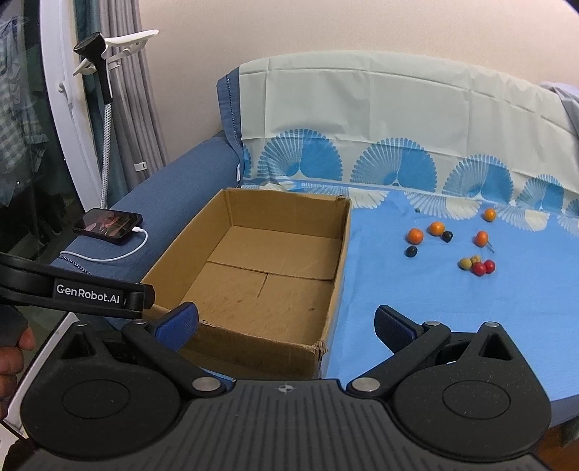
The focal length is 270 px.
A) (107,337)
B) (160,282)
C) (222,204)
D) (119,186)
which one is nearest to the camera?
(107,337)

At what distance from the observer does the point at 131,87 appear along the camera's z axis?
814 millimetres

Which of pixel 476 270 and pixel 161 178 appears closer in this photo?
pixel 476 270

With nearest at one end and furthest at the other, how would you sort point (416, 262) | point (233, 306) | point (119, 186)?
point (233, 306) < point (416, 262) < point (119, 186)

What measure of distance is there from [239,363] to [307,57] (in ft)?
2.576

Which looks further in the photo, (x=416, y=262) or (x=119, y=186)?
(x=119, y=186)

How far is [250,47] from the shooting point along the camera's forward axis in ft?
2.561

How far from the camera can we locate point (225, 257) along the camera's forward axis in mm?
549

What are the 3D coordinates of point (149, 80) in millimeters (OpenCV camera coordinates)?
(-592, -693, 905)

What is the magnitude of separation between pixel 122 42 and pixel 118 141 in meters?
0.370

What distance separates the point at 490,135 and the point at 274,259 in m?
0.742

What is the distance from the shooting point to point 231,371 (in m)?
0.359

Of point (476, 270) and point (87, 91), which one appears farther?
point (87, 91)

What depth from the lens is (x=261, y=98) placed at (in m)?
0.732

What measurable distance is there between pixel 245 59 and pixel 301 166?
1.549ft

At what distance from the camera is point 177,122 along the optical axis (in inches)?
40.31

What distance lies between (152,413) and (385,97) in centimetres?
81.9

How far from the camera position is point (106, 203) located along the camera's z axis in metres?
0.856

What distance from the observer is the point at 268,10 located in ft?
2.228

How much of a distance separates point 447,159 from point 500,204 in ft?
0.784

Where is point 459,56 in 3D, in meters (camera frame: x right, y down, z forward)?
(0.582, -0.626, 0.609)

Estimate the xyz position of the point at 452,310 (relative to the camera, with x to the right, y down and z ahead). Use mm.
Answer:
(305, 125, 422)

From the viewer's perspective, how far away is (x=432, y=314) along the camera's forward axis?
424mm
